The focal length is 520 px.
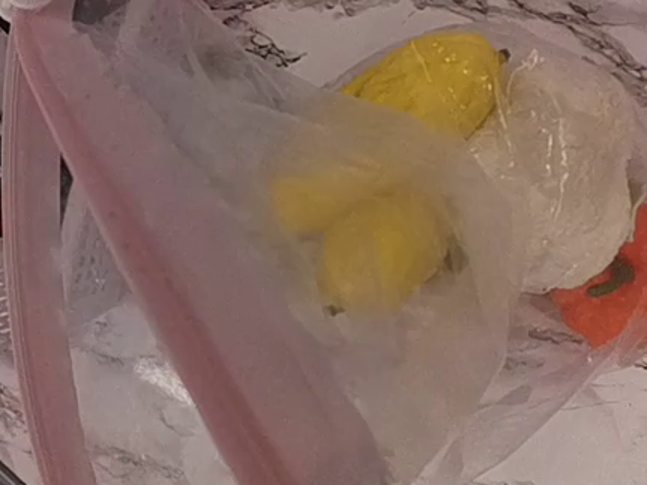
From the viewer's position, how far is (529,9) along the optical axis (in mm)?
282

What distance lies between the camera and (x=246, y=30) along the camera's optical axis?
337mm

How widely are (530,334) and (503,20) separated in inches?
7.48

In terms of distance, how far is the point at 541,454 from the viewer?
0.902 ft

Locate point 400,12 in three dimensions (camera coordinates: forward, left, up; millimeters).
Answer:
(306, -49, 146)

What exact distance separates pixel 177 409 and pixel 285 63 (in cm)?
24.9

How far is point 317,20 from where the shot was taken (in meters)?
0.322

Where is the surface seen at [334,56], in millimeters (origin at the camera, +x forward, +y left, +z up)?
(318, -6, 119)

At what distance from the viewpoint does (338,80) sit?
0.316 metres

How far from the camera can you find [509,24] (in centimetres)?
28.6

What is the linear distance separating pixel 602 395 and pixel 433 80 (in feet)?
0.685

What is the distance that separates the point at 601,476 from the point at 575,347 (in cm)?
8.7

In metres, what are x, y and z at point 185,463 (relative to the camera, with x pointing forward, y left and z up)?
(0.343, 0.099, -0.160)

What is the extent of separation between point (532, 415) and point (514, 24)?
23.6 cm

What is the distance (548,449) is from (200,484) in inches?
9.30

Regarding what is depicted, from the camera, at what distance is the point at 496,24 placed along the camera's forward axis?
11.33 inches

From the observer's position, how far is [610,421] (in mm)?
263

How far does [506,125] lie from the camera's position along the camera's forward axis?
0.191 m
